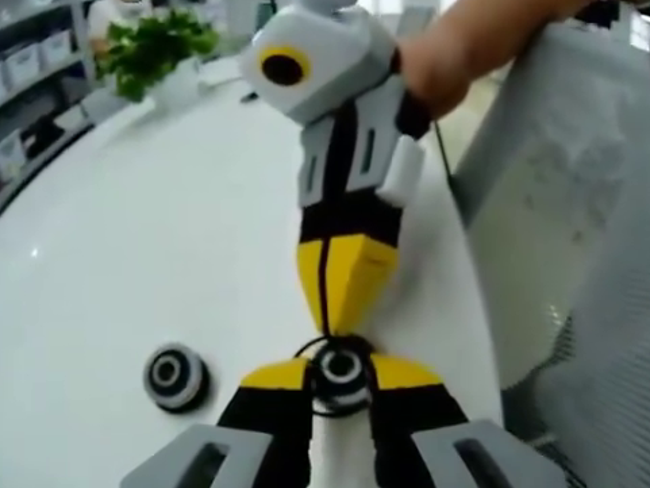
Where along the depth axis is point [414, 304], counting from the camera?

It's about 6.9 in away.

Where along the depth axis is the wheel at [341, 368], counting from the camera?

It's about 5.2 in away.

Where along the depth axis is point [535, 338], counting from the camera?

It's about 5.7 in away.

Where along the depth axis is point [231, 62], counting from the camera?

It's about 46.1 in away.

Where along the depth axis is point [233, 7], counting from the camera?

It's about 119.6 in away.

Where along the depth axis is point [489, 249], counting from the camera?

It's about 8.4 in away.

